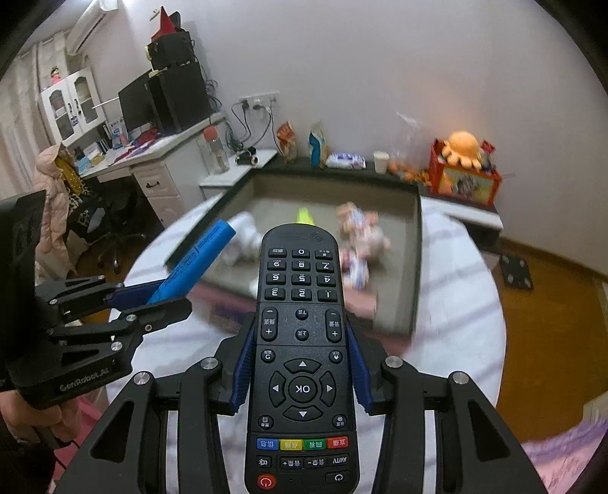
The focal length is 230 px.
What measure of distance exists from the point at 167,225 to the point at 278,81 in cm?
101.2

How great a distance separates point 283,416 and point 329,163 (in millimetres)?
1142

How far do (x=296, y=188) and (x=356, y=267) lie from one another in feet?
0.632

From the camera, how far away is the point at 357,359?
0.083 m

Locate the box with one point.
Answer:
(416, 243)

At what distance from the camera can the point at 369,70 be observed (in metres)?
0.746

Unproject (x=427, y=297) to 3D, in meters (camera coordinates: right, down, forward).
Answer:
(0.145, 0.042, 0.236)

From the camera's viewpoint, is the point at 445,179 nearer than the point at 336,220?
No

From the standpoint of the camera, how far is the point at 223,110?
3.693 feet

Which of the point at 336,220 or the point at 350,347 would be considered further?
the point at 336,220

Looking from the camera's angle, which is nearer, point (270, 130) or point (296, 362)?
point (296, 362)

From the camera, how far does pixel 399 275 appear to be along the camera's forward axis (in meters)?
0.261

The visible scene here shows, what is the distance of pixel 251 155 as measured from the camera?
1184mm

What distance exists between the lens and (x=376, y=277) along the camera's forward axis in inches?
10.36

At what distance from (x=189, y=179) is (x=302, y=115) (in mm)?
659

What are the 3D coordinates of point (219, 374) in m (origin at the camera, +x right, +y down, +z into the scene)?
(-0.028, 0.040, 0.072)

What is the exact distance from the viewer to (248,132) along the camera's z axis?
3.902ft

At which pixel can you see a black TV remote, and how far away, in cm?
(302, 357), 9.3 cm

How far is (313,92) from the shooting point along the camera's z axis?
923mm
